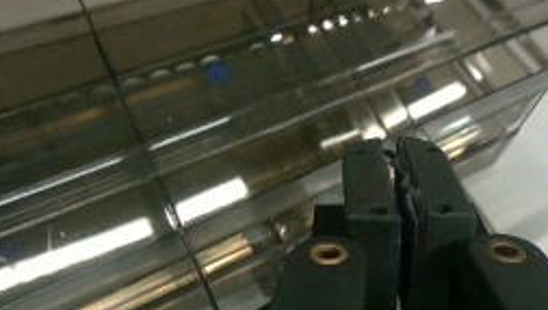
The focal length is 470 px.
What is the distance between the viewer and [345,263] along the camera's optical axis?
0.07 m

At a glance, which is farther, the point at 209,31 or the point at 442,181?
the point at 209,31

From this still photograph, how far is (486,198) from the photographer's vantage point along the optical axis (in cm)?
21.7

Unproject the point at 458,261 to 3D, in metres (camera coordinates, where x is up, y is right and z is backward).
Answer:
(-0.018, 0.031, -0.074)

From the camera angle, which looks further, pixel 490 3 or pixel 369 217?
pixel 490 3

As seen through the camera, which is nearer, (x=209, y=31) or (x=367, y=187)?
(x=367, y=187)

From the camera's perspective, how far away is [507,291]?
6.0 centimetres

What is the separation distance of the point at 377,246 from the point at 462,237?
0.048 ft

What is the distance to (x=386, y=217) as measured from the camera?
0.08 m

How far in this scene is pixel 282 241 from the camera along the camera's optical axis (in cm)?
20.5

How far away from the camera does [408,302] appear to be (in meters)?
0.08

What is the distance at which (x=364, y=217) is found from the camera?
79mm

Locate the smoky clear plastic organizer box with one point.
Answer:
[243, 107]

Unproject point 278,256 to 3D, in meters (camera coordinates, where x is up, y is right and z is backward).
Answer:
(-0.043, 0.002, -0.201)

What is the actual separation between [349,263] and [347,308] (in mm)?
10

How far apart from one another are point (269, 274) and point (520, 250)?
0.452ft

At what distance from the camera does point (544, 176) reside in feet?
0.73

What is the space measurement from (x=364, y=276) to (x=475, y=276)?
0.02 meters
